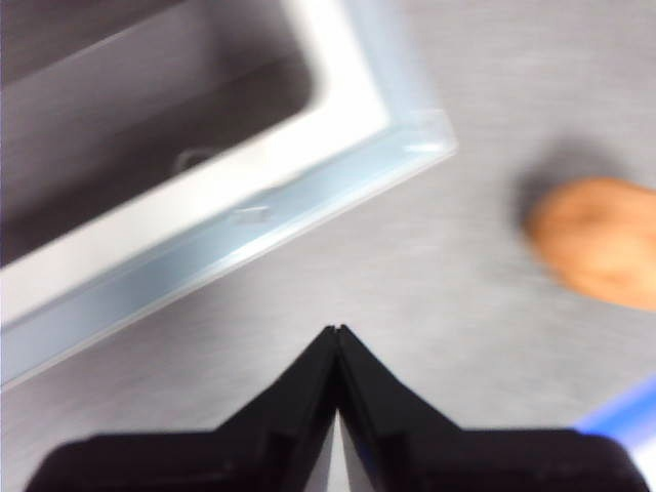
(1) How far ahead of the fingertips, along the approach axis, is the potato at [599, 252]?
Solution: approx. 121 mm
(2) Is the potato at [599, 252] positioned to the left or right of the gripper in this frame?
Solution: right
